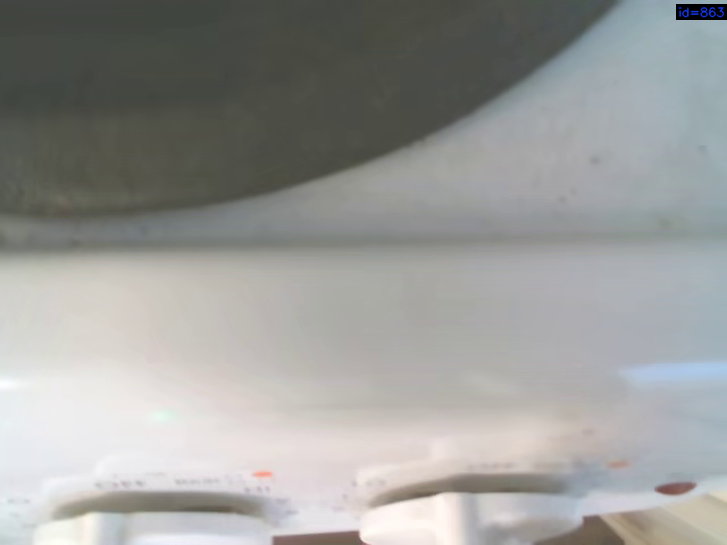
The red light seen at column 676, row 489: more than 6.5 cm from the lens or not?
yes

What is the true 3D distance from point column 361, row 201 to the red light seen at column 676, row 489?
around 10.9 cm

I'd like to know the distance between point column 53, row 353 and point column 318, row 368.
around 3.7 cm

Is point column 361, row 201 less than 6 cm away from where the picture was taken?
no

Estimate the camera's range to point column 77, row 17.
around 10.6 cm

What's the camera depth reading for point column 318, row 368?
around 10.2 cm

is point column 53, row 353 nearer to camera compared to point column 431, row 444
yes

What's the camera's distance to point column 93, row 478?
around 12.3 cm

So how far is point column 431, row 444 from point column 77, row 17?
around 8.9 cm

